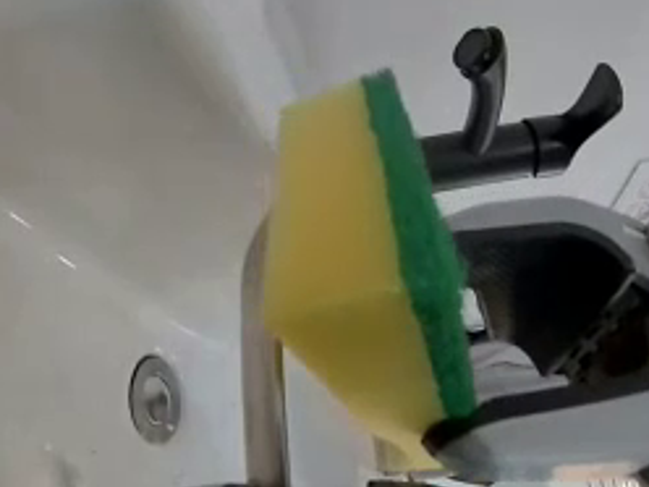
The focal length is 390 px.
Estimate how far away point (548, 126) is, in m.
0.201
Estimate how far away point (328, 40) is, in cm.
25.7
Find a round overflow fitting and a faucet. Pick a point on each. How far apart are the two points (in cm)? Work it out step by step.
Round overflow fitting: at (155, 396), depth: about 20.9 cm
Faucet: at (532, 124), depth: about 20.6 cm
Difference in the image plane: about 26.8 cm
Depth difference = 20.9 - 20.6 = 0.3 cm
Distance = sqrt(difference in the image plane^2 + depth difference^2) = sqrt(26.8^2 + 0.3^2) = 26.8 cm
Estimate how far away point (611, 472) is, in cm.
9.9
